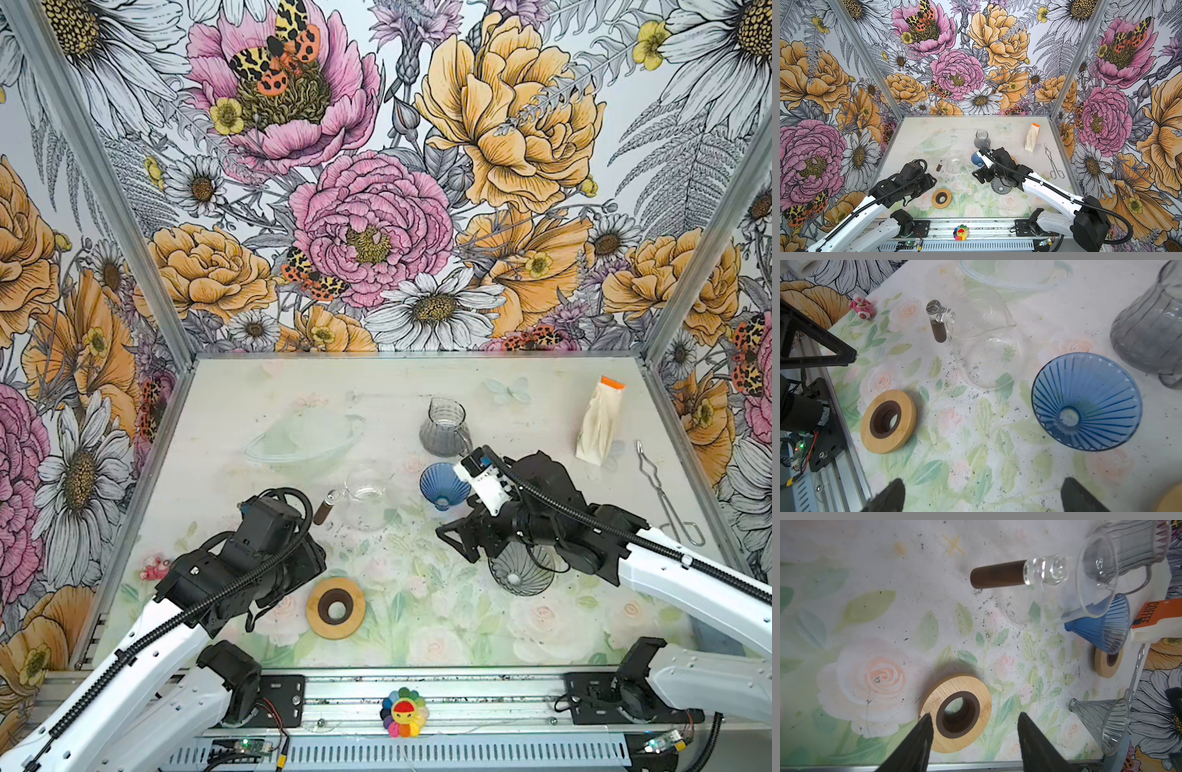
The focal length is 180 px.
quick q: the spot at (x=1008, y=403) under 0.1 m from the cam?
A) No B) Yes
A) No
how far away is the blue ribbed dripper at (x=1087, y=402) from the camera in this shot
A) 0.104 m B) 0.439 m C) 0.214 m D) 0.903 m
C) 0.214 m
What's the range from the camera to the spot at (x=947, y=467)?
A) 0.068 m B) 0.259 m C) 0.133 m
B) 0.259 m
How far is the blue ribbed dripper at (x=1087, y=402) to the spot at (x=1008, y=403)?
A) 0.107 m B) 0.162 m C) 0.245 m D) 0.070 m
A) 0.107 m
